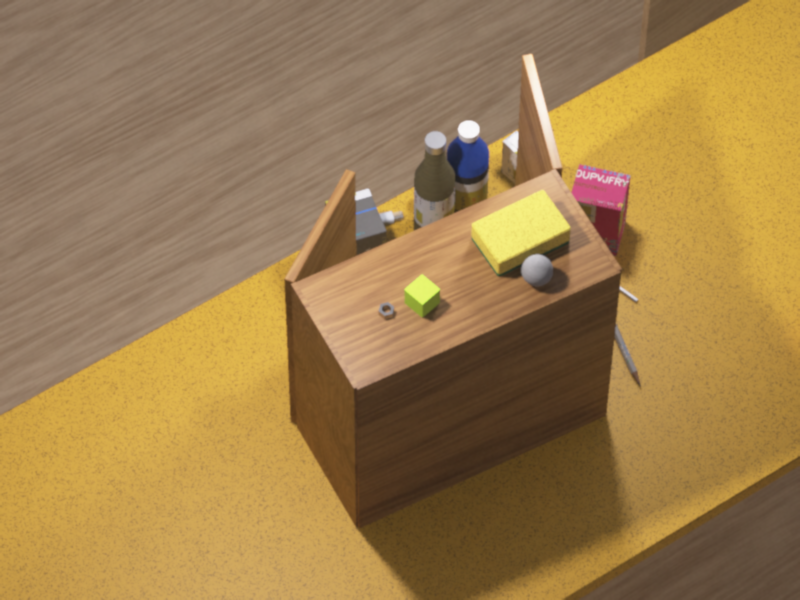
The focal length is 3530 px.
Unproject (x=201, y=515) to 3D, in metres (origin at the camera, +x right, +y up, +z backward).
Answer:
(-0.282, -0.306, -5.016)

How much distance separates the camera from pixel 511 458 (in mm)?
5067

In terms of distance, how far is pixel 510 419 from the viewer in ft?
16.300

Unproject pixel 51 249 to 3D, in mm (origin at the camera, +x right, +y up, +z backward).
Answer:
(-602, 87, -6097)

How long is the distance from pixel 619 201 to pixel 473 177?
21.8cm

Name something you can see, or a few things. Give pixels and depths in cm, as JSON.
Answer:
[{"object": "ball", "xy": [537, 270], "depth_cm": 473.8}, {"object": "box", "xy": [603, 202], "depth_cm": 515.9}]

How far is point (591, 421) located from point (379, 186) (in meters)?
1.177

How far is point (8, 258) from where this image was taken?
608.6 cm

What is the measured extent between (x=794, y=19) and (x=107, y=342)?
4.337 ft

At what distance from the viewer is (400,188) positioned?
616.8 centimetres

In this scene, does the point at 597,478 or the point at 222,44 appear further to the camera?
the point at 222,44

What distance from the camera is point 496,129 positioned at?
623.6 centimetres

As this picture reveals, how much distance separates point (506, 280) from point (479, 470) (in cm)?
38.4

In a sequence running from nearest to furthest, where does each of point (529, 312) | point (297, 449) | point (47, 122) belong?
point (529, 312) < point (297, 449) < point (47, 122)

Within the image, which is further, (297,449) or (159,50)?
(159,50)

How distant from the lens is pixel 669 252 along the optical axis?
525.9cm

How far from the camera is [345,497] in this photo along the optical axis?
4990mm

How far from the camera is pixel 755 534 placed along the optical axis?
5801 millimetres
